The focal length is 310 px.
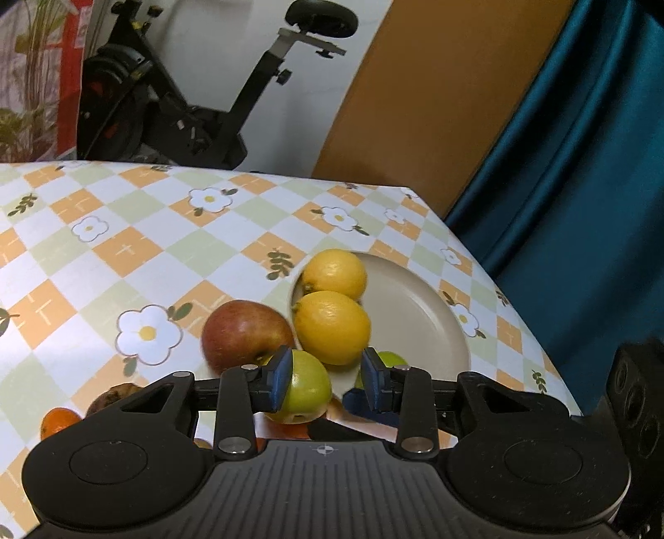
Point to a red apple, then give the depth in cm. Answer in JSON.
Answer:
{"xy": [245, 336], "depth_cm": 18.3}

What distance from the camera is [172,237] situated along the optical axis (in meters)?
0.289

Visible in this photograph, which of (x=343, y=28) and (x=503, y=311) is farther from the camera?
(x=343, y=28)

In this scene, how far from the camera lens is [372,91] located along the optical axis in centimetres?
49.6

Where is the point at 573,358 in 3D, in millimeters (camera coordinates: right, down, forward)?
(438, 138, 404)

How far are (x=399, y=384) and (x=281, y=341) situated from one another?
0.104 metres

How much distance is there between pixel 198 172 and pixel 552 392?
60.0cm

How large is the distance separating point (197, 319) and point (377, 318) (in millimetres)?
174

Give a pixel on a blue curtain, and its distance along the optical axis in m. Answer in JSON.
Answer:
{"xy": [580, 207], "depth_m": 0.380}

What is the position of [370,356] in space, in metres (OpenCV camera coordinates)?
(0.021, 0.035, 0.139)

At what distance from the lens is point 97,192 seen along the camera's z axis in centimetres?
28.8

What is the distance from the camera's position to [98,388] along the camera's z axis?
16.5 cm

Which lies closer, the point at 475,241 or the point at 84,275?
the point at 84,275

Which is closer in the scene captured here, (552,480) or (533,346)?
(552,480)

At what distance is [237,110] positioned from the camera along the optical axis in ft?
2.685

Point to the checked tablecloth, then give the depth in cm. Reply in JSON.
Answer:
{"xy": [125, 249], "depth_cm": 25.4}

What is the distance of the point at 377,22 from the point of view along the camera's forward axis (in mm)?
804

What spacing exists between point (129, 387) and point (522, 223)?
65.8 cm

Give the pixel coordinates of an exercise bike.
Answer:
[207,125]

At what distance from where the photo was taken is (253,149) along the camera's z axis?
1.162 m

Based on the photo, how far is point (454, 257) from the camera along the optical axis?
1.589 feet
